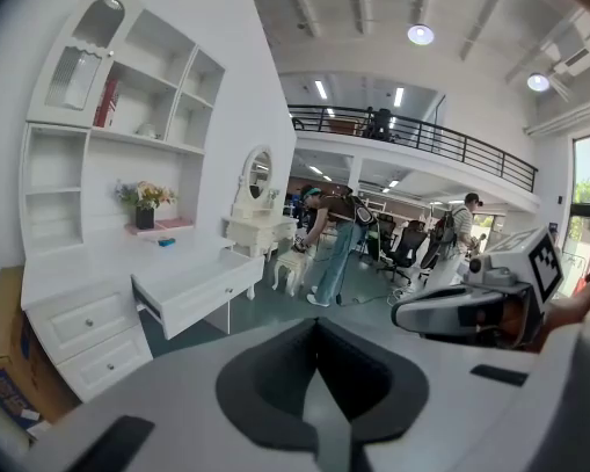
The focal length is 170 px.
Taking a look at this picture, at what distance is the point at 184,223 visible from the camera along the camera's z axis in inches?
45.94

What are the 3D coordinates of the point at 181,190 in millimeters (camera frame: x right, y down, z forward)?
(-852, -334, 1186)

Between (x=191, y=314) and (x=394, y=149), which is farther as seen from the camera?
(x=394, y=149)

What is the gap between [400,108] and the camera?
3.872 meters

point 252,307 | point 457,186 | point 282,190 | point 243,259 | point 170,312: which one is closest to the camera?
point 170,312

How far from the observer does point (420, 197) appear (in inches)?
185.62

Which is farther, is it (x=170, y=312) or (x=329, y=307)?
(x=329, y=307)

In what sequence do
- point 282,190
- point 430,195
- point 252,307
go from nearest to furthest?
point 252,307 < point 282,190 < point 430,195

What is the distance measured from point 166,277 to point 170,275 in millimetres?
25

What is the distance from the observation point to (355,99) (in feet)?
13.442

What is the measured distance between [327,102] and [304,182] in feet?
8.728

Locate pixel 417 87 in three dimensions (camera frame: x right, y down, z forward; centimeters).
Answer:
(307.7, -393.7, 304.8)

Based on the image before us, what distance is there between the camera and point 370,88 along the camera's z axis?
363.3cm

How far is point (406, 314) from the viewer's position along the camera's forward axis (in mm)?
115

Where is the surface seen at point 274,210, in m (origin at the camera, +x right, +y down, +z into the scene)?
(-0.294, -0.357, 2.430)

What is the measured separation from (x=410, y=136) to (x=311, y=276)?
424.6cm

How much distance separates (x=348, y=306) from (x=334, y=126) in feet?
14.777

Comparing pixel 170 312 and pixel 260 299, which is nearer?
pixel 170 312

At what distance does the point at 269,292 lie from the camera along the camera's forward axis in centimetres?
186.9

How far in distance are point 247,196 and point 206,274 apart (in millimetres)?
1263

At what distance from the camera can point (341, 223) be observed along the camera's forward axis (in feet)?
5.123

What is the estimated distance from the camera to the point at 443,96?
291.8cm

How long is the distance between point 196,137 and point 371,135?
4.401m
